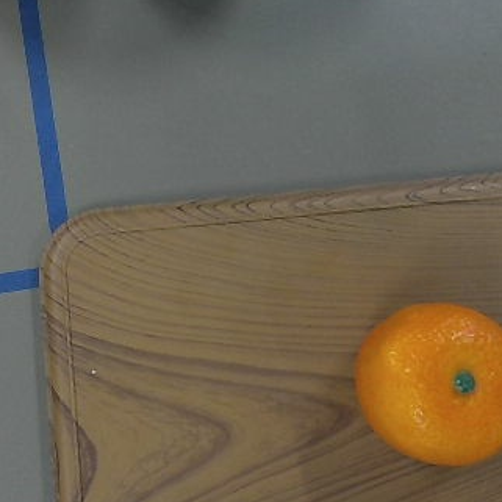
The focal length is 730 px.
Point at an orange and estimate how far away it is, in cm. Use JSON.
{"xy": [443, 383], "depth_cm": 30.2}
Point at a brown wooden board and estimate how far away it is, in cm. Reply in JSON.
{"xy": [233, 463], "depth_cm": 33.9}
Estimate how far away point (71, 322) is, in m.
0.353
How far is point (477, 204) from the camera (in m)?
0.365
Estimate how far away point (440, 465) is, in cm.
31.2
